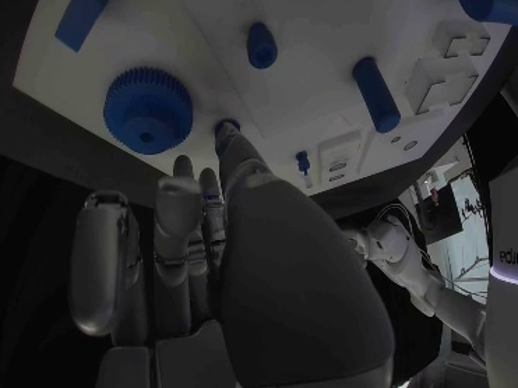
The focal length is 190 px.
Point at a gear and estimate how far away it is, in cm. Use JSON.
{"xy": [148, 109], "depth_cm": 9.4}
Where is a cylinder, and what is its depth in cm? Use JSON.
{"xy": [376, 94], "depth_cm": 8.5}
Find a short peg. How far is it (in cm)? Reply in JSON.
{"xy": [261, 45], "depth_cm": 6.8}
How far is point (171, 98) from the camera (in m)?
0.097
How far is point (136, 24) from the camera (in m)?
0.065
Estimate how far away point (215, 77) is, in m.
0.107
